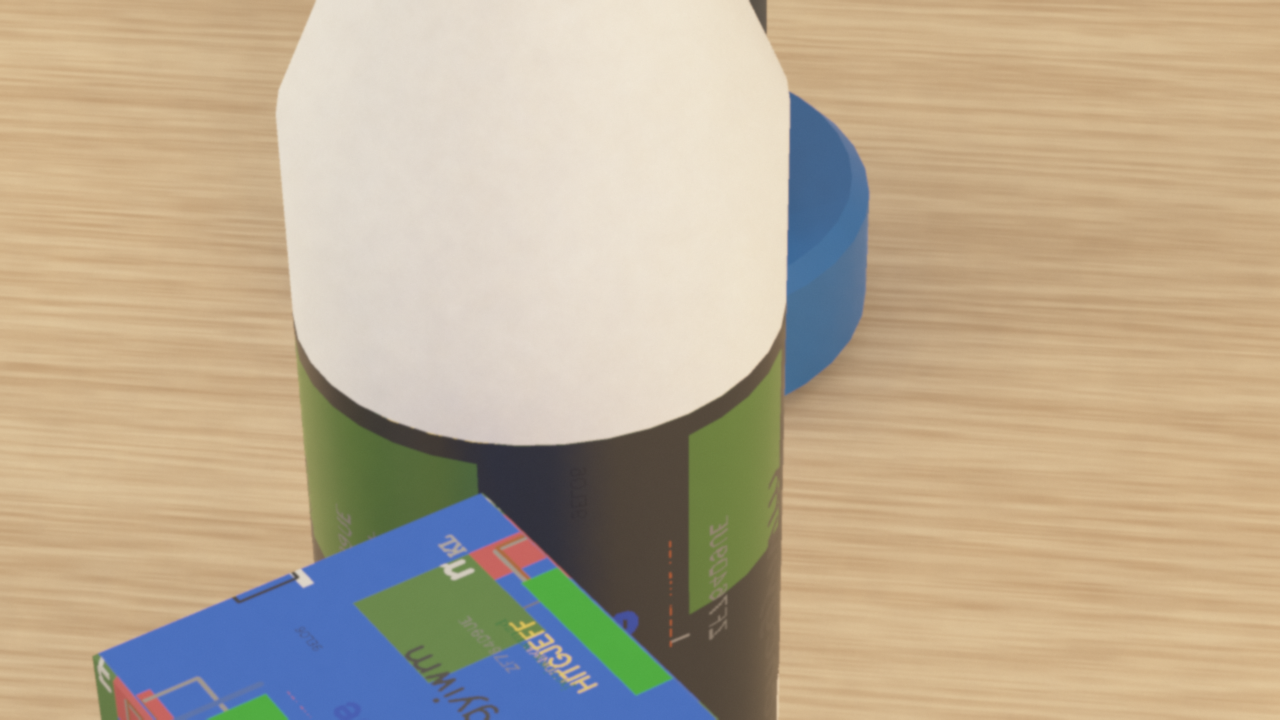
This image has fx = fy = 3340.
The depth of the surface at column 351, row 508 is 508 mm.
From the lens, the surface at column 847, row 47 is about 869 mm away.
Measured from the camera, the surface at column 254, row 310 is 775 mm away.
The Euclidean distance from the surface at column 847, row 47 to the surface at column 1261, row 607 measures 238 mm.
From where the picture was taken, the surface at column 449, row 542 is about 443 mm away.
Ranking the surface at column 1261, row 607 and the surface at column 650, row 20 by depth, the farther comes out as the surface at column 1261, row 607.
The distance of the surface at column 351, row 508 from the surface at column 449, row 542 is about 68 mm.
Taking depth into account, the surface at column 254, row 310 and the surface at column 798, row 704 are 183 mm apart.
